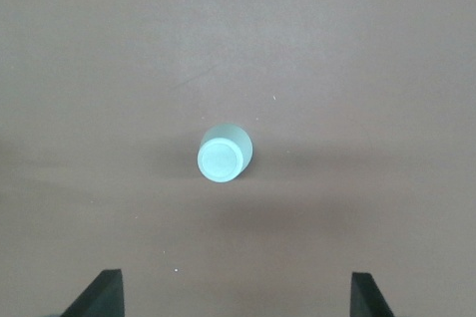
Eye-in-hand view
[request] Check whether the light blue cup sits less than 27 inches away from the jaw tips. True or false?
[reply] true
